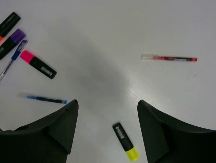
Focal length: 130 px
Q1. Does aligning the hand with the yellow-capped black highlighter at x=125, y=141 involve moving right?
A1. yes

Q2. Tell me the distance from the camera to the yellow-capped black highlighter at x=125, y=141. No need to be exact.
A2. It's 0.35 metres away.

